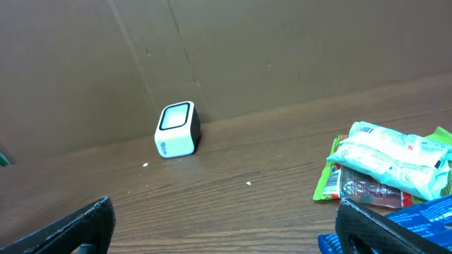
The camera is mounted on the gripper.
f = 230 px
Q: Is the tool tip left of the blue snack packet at [426, 218]? Answer in JSON.
A: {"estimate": true}
Q: Would moving the gripper 6 cm in its pointing direction leave it still before the blue snack packet at [426, 218]? Answer in JSON.
A: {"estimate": true}
